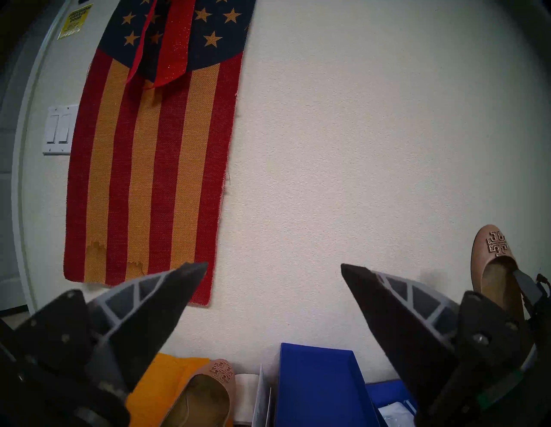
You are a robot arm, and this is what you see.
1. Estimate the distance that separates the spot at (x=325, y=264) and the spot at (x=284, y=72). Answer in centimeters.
about 39.8 centimeters
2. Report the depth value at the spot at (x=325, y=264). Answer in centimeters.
about 44.2 centimeters
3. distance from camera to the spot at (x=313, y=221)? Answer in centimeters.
about 42.8 centimeters
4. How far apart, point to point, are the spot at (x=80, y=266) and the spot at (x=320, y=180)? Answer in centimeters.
about 54.7 centimeters
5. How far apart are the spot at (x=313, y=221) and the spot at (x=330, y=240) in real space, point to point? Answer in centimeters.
about 5.6 centimeters
